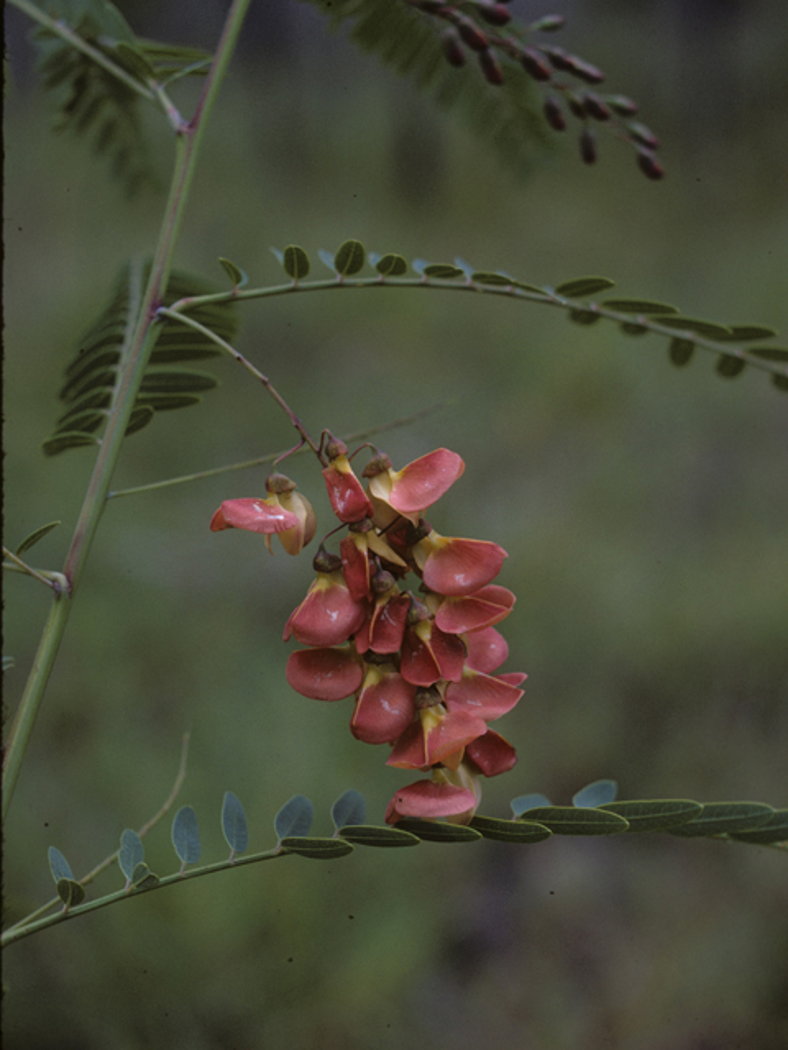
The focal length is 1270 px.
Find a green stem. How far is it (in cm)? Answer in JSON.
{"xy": [274, 455], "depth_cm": 27.8}
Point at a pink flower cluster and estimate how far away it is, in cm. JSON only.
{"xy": [399, 627], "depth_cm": 23.9}
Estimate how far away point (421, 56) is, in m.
0.384
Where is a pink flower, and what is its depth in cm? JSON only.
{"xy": [271, 515], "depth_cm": 24.2}
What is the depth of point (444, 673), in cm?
24.2
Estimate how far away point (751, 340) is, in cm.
30.2
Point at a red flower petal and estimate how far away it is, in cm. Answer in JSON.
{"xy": [458, 563], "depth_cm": 24.3}
